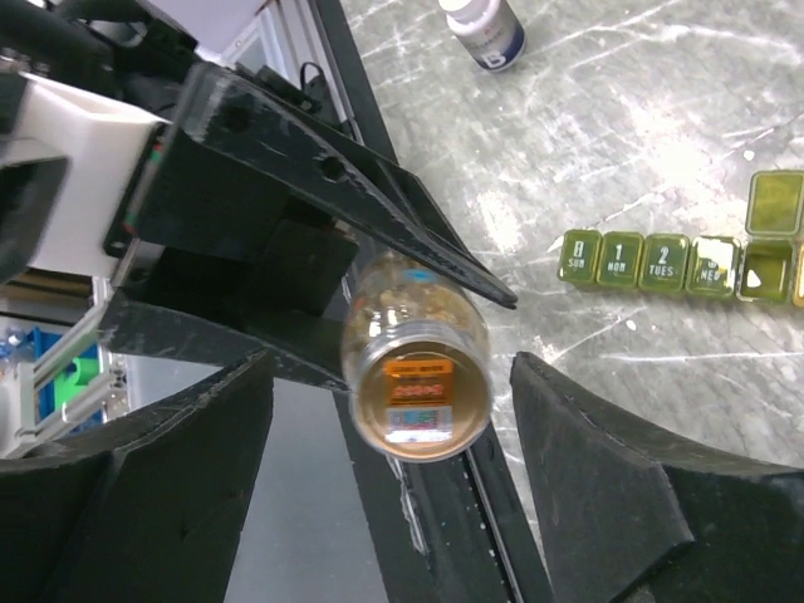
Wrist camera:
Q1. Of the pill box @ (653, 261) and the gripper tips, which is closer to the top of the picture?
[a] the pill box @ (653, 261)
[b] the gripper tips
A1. a

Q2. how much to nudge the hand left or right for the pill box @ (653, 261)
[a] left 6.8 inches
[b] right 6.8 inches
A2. b

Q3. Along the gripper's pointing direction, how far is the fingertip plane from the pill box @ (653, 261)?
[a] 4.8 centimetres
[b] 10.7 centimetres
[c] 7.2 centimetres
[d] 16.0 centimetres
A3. d

